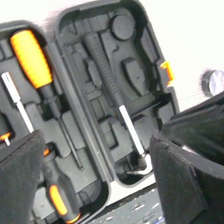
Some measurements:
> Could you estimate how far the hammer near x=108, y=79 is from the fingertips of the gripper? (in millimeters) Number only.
139
